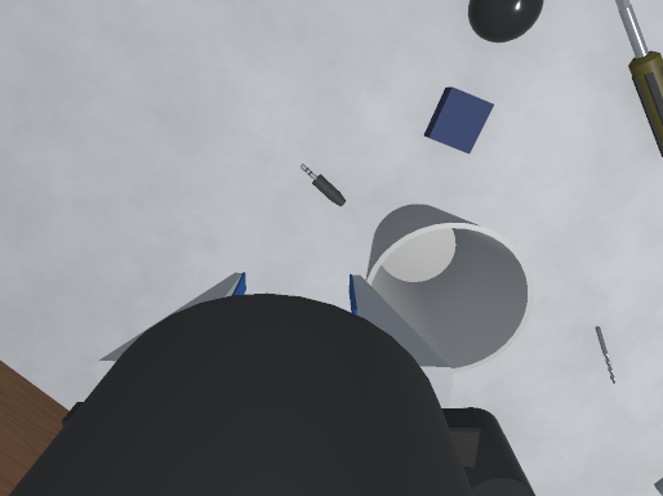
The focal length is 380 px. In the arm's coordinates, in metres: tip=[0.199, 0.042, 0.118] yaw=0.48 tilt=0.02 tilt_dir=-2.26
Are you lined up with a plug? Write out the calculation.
Plug: pixel (325, 187)
Spot straight below the gripper: (313, 196)
Offset right in the image ≈ 0.009 m
Offset up in the image ≈ 0.009 m
Image right, in the arm's axes = (cos(yaw), sin(yaw)) = (cos(0.48), sin(0.48)) = (0.887, 0.462)
Image up, in the arm's axes = (-sin(yaw), cos(yaw)) = (-0.462, 0.887)
Move = offset right × image right + offset up × image up = 0.009 × (0.887, 0.462) + 0.009 × (-0.462, 0.887) = (0.004, 0.012) m
Goal = tip + move = (0.199, 0.042) + (0.004, 0.012) = (0.203, 0.054) m
Length of the move = √(0.004² + 0.012²) = 0.013 m
Lined up (within 0.02 m)? 0.013 < 0.02, so yes
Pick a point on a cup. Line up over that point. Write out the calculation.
Cup: pixel (452, 282)
Spot straight below the gripper: (313, 196)
Offset right in the image ≈ 0.100 m
Offset up in the image ≈ -0.057 m
Image right, in the arm's axes = (cos(yaw), sin(yaw)) = (cos(0.48), sin(0.48)) = (0.887, 0.462)
Image up, in the arm's axes = (-sin(yaw), cos(yaw)) = (-0.462, 0.887)
Move = offset right × image right + offset up × image up = 0.100 × (0.887, 0.462) + (-0.057) × (-0.462, 0.887) = (0.115, -0.004) m
Goal = tip + move = (0.199, 0.042) + (0.115, -0.004) = (0.314, 0.038) m
Length of the move = √(0.115² + (-0.004)²) = 0.115 m
Lined up already (within 0.02 m)? 0.115 ≥ 0.02, so no
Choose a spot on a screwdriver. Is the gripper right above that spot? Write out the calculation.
Screwdriver: pixel (655, 90)
Spot straight below the gripper: (313, 196)
Offset right in the image ≈ 0.212 m
Offset up in the image ≈ 0.077 m
Image right, in the arm's axes = (cos(yaw), sin(yaw)) = (cos(0.48), sin(0.48)) = (0.887, 0.462)
Image up, in the arm's axes = (-sin(yaw), cos(yaw)) = (-0.462, 0.887)
Move = offset right × image right + offset up × image up = 0.212 × (0.887, 0.462) + 0.077 × (-0.462, 0.887) = (0.152, 0.166) m
Goal = tip + move = (0.199, 0.042) + (0.152, 0.166) = (0.351, 0.208) m
Length of the move = √(0.152² + 0.166²) = 0.225 m
Lined up (within 0.02 m)? 0.225 ≥ 0.02, so no
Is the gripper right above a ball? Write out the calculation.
Ball: pixel (506, 4)
Spot straight below the gripper: (313, 196)
Offset right in the image ≈ 0.104 m
Offset up in the image ≈ 0.120 m
Image right, in the arm's axes = (cos(yaw), sin(yaw)) = (cos(0.48), sin(0.48)) = (0.887, 0.462)
Image up, in the arm's axes = (-sin(yaw), cos(yaw)) = (-0.462, 0.887)
Move = offset right × image right + offset up × image up = 0.104 × (0.887, 0.462) + 0.120 × (-0.462, 0.887) = (0.037, 0.154) m
Goal = tip + move = (0.199, 0.042) + (0.037, 0.154) = (0.236, 0.196) m
Length of the move = √(0.037² + 0.154²) = 0.158 m
Lined up (within 0.02 m)? 0.158 ≥ 0.02, so no
